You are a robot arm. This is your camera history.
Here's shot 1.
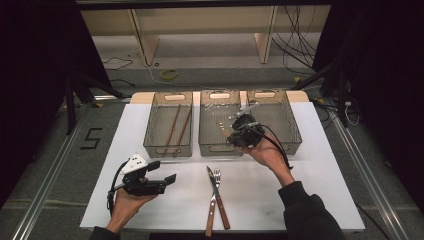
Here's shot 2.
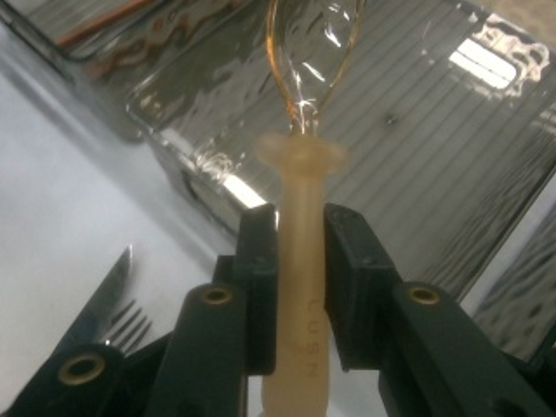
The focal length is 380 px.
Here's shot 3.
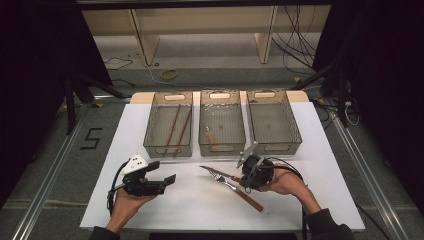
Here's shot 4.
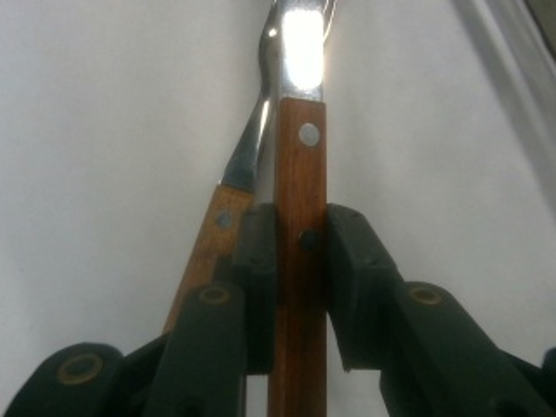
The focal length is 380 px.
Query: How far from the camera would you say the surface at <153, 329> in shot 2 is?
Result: 20.0 cm
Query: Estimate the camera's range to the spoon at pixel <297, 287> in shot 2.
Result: 7.9 cm
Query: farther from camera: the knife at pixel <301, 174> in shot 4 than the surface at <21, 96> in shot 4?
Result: no
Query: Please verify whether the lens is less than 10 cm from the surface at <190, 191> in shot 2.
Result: no
